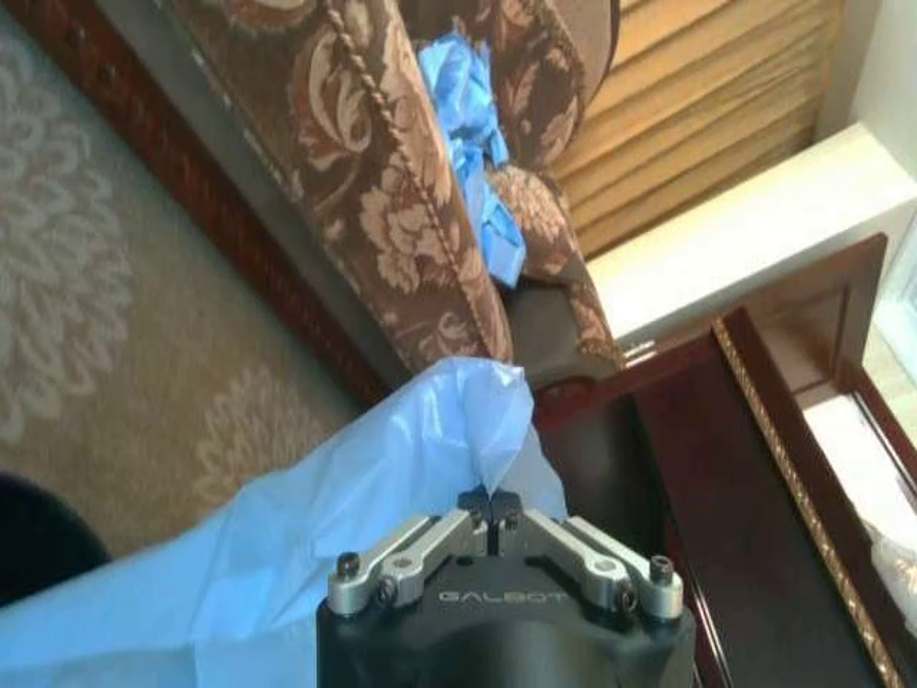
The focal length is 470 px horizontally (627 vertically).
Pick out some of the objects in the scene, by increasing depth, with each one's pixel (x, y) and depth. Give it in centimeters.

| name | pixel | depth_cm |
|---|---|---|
| dark wooden cabinet | [701, 453] | 59.4 |
| brown floral sofa | [328, 96] | 61.2 |
| beige curtain | [698, 98] | 283.7 |

